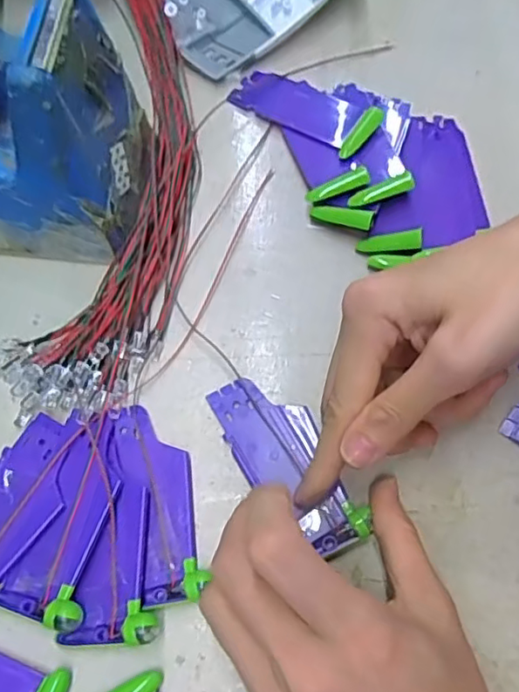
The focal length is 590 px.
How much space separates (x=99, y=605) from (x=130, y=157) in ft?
0.662

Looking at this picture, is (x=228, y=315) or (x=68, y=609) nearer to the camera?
(x=68, y=609)

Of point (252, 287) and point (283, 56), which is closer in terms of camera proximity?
point (252, 287)

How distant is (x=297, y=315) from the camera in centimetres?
29.3

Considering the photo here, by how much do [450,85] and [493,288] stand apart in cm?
17.7

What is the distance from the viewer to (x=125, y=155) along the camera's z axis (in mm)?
293

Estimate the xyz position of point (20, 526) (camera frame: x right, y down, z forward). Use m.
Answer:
(-0.101, 0.080, 0.247)

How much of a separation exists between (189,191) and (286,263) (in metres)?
0.065

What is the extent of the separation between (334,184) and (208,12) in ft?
0.418

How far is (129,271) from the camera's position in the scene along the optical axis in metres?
0.289

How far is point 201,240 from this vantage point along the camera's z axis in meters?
0.314

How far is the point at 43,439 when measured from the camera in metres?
0.262

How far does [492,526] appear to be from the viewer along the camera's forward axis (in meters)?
0.243

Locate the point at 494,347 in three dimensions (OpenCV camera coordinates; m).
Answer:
(0.083, 0.003, 0.207)

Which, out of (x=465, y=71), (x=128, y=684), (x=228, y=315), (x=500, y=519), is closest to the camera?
(x=128, y=684)

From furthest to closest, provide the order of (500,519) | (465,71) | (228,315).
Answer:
1. (465,71)
2. (228,315)
3. (500,519)

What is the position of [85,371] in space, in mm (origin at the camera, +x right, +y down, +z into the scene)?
(-75, 15, 266)

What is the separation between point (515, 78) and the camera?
1.128 ft

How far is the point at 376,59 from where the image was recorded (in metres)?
0.351

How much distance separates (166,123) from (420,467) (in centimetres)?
21.3

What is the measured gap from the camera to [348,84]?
339mm

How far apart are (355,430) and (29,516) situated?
0.470 feet

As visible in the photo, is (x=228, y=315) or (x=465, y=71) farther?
(x=465, y=71)
